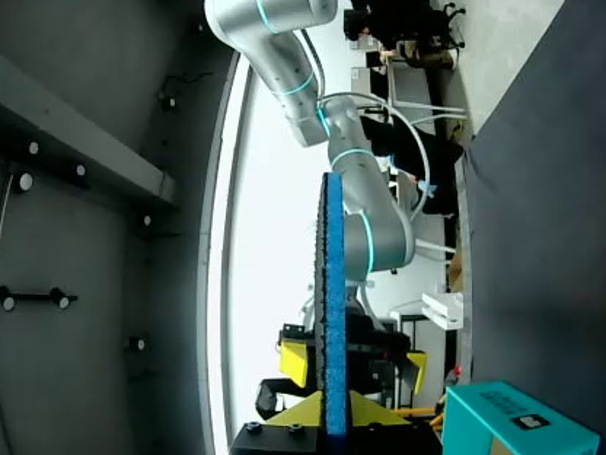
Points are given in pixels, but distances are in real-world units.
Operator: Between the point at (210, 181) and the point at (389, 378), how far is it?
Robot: 264.3 centimeters
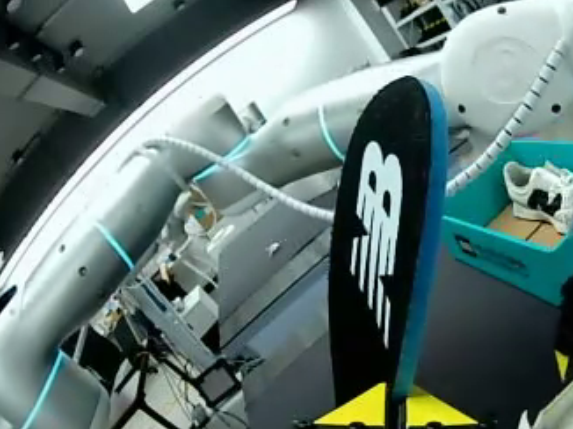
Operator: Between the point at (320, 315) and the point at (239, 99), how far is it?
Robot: 385.7 centimeters
